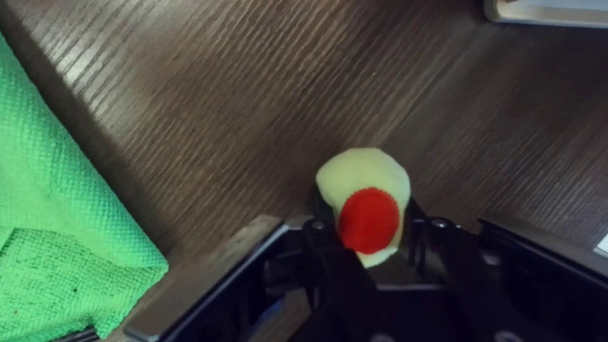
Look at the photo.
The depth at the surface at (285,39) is 16.6 cm.
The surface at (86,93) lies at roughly 15.6 cm from the camera.
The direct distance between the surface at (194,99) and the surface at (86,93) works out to 4.6 cm.
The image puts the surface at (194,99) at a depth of 16.6 cm.
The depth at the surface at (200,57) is 16.1 cm.
